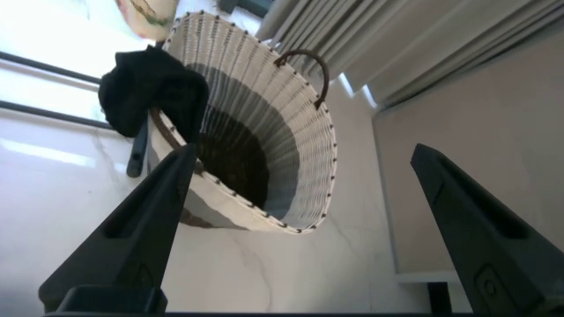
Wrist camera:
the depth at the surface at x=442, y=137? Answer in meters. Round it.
1.2

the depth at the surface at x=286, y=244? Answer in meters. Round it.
1.0

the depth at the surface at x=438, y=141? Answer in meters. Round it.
1.2

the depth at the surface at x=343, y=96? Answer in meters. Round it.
1.5

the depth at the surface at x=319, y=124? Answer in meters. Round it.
0.7

